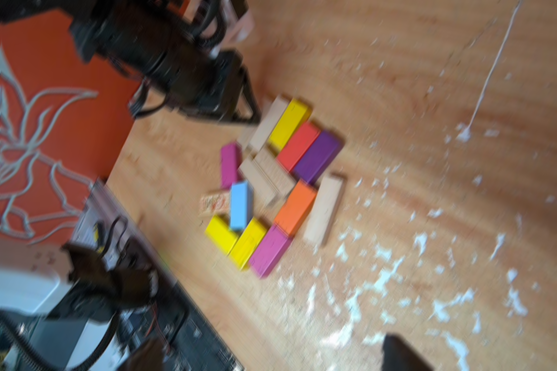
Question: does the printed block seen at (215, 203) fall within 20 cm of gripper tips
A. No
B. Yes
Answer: A

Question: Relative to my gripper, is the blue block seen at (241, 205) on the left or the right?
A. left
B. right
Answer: A

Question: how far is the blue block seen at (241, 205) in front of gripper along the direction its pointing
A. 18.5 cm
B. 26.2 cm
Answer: B

